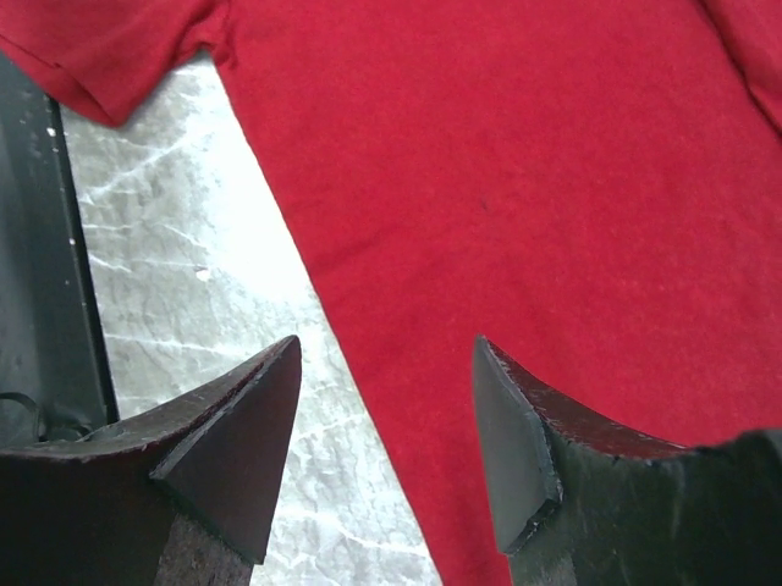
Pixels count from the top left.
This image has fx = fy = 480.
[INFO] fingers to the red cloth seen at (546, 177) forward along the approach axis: 16 centimetres
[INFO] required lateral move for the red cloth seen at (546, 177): right
